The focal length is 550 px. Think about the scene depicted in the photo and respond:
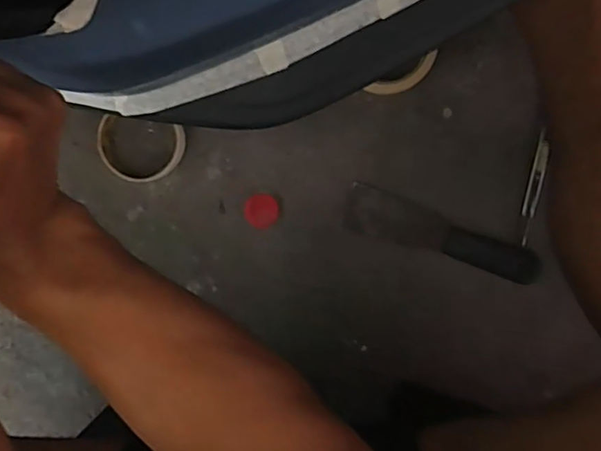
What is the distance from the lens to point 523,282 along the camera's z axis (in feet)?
1.749

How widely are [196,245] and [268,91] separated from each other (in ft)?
0.816

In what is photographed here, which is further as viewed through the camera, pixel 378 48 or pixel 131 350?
pixel 378 48

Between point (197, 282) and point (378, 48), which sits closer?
point (378, 48)

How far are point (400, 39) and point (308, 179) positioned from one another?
22.5cm

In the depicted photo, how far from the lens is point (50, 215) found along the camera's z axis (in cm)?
27.8

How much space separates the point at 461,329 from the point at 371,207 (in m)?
0.161

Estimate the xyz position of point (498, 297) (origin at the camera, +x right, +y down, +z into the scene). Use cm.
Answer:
(20.0, 7.2, 54.6)

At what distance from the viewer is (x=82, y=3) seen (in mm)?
285

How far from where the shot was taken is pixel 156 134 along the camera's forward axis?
0.563m

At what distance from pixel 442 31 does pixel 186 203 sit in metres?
0.325

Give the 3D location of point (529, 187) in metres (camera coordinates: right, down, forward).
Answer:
(0.227, -0.037, 0.535)

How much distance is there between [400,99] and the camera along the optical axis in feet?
1.729

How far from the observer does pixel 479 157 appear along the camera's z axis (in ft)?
1.712

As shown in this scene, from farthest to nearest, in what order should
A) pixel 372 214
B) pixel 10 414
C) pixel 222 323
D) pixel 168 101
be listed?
pixel 10 414
pixel 372 214
pixel 168 101
pixel 222 323

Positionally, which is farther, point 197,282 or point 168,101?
point 197,282

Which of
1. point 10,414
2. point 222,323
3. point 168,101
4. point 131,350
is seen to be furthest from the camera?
point 10,414

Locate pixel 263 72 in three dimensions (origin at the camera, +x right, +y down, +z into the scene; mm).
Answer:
(-23, -96, 346)

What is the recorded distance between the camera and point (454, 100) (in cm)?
52.7

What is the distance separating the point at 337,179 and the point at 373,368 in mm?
203

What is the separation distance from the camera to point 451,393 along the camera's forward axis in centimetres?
57.1

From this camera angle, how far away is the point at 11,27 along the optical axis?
0.890 ft

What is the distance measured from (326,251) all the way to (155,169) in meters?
0.191
